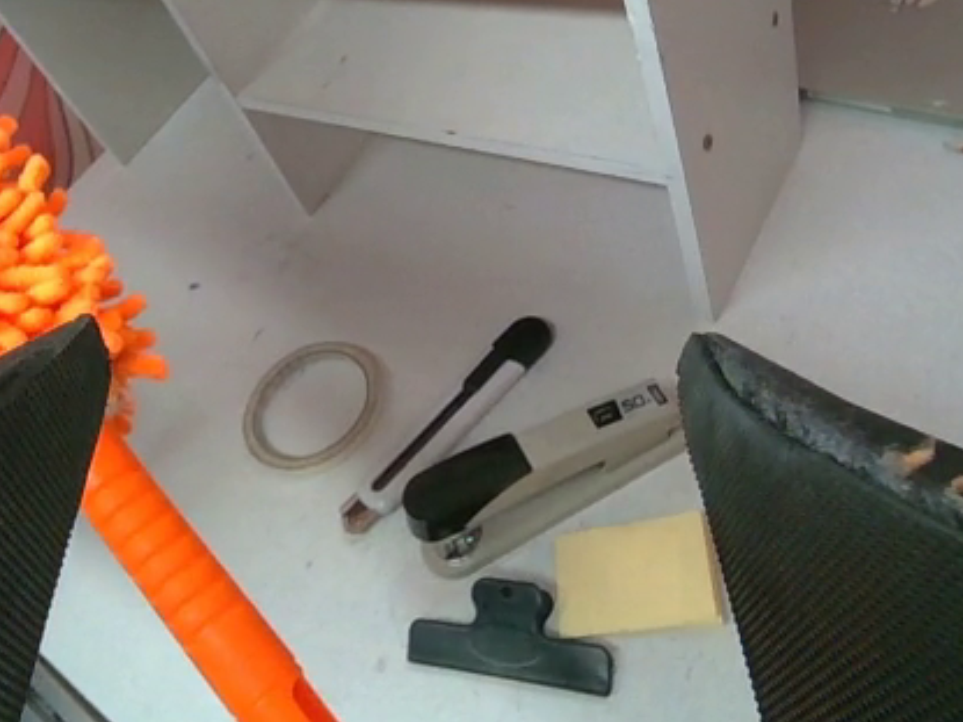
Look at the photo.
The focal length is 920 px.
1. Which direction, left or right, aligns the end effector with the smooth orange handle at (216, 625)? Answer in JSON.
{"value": "left"}
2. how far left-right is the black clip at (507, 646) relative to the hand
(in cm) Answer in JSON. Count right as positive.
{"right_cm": 5.0}
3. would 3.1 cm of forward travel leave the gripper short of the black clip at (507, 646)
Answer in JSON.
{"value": true}
